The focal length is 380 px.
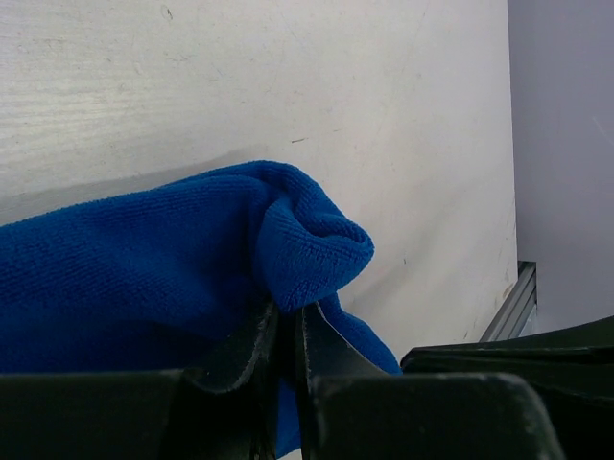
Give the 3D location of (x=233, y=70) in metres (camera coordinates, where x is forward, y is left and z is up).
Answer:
(0.166, 0.036, 0.073)

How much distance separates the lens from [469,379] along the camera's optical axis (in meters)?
0.034

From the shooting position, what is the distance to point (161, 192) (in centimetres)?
12.6

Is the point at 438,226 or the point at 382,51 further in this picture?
the point at 438,226

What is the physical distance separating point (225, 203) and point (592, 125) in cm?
53.9

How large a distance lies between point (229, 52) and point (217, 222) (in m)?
0.082

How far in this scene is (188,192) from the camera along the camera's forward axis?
130 millimetres

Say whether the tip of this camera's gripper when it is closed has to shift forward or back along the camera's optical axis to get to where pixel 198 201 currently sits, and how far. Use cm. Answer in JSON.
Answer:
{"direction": "back", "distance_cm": 1.8}

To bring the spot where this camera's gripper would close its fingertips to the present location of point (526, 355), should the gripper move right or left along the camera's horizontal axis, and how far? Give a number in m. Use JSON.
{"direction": "right", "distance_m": 0.093}

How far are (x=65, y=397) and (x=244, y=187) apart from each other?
0.113 m

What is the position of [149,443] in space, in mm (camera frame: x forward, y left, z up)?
(38, 17, -21)

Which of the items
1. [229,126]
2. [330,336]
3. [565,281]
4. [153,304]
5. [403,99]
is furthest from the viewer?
[565,281]

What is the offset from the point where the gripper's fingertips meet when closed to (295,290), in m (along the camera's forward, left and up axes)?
(-0.032, -0.003, 0.006)

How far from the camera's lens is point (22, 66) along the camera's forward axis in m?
0.111

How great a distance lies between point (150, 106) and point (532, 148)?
54.9 centimetres

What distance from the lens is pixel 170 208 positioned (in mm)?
125

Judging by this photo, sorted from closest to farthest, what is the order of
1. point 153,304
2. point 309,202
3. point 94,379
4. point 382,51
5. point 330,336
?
point 94,379 < point 330,336 < point 153,304 < point 309,202 < point 382,51

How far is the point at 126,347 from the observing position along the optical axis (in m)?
0.119

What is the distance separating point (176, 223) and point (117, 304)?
31 millimetres

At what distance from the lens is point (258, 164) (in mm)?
154

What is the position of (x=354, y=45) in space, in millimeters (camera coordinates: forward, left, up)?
(229, -25, 116)

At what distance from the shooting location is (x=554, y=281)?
1.926ft

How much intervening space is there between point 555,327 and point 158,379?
723mm

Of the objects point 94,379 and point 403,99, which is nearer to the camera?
point 94,379

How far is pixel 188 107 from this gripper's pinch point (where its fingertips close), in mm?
87

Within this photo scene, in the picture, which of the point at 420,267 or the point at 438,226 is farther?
the point at 438,226

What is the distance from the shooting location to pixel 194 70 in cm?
15.2
